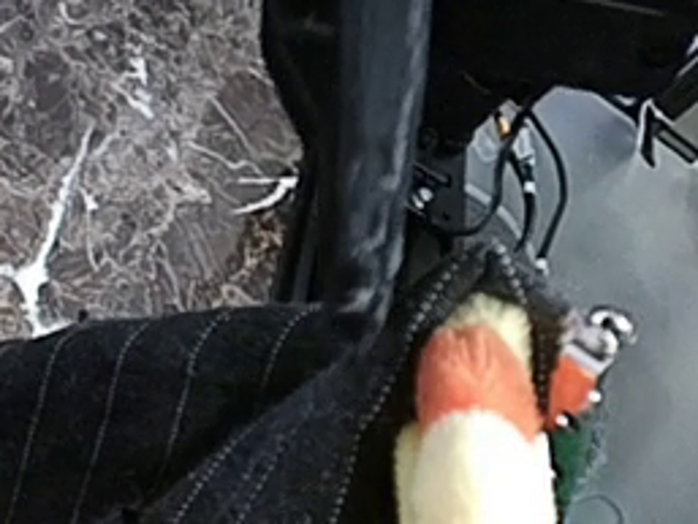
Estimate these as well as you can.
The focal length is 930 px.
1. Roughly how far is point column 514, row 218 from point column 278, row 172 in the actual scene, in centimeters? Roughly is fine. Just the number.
18
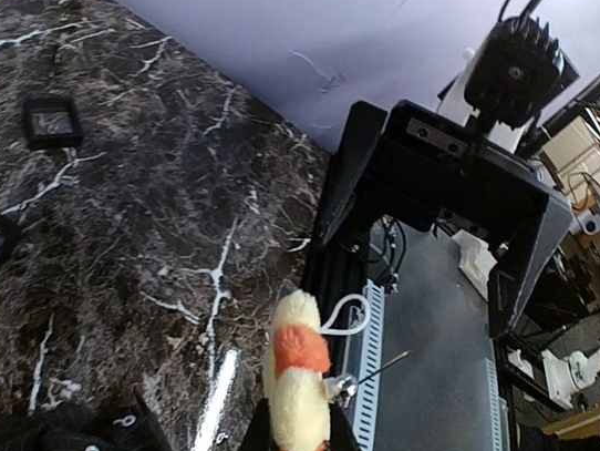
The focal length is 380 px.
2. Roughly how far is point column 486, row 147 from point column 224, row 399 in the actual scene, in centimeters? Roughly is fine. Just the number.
33
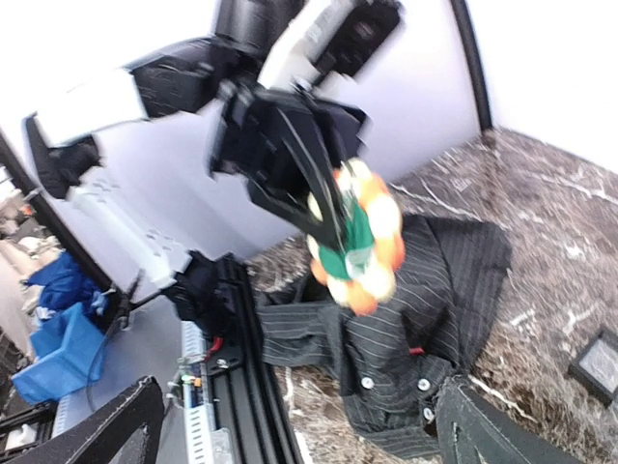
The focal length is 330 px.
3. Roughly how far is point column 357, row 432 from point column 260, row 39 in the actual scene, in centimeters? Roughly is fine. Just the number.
38
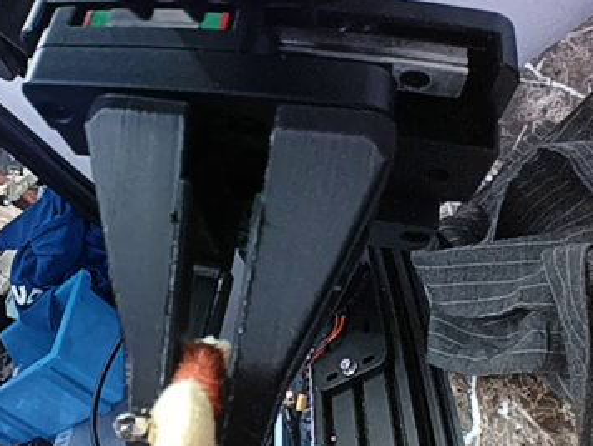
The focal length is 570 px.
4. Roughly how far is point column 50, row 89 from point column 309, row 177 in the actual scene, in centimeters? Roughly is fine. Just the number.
5
